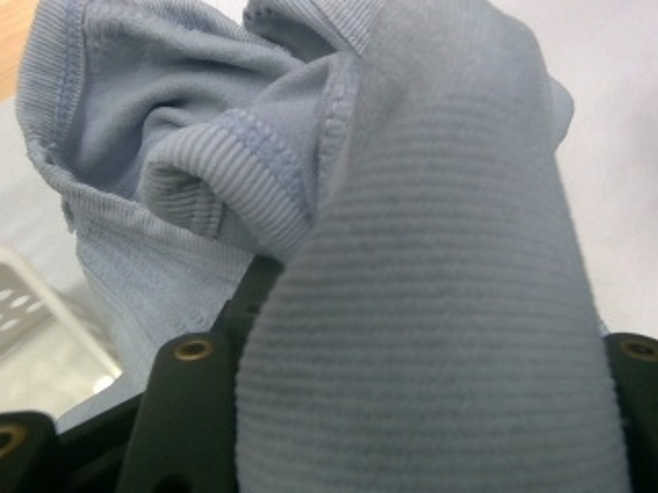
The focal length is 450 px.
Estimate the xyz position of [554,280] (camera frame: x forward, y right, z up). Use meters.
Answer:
(0.064, 0.033, -0.005)

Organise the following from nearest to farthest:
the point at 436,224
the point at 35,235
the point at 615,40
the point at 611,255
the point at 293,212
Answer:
the point at 436,224
the point at 293,212
the point at 35,235
the point at 611,255
the point at 615,40

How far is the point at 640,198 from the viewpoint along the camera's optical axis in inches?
14.65

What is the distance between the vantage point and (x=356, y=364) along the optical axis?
5.9cm

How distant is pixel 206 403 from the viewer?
64 millimetres

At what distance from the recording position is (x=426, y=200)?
0.199ft

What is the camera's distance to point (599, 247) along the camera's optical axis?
35.2cm

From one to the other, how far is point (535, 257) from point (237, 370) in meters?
0.05

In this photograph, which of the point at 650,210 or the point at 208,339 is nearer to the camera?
the point at 208,339

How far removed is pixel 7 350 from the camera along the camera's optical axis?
260mm

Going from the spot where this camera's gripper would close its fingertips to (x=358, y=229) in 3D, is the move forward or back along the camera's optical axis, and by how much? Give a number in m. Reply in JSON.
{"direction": "back", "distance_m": 0.050}

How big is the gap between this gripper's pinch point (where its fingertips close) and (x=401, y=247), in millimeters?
53

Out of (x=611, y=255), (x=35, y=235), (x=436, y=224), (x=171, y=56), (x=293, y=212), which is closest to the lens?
(x=436, y=224)

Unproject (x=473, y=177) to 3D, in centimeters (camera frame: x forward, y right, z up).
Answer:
(6.2, 2.1, 1.0)

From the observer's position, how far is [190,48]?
146mm

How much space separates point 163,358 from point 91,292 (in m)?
0.24

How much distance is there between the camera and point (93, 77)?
0.15m

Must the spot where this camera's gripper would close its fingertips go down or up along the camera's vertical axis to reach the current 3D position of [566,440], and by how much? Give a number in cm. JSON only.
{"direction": "down", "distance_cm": 1.9}

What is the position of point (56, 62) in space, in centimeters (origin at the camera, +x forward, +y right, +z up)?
(14.9, -9.0, 6.1)

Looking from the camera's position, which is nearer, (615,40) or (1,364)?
(1,364)

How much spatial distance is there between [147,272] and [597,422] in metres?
0.13

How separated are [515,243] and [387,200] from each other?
19 mm

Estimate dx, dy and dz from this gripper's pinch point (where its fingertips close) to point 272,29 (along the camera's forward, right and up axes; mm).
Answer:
(35, -33, 78)

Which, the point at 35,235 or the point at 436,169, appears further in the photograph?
the point at 35,235

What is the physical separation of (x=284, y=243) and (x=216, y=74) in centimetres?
7.8

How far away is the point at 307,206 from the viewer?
0.337 ft

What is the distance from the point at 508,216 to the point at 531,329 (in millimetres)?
16
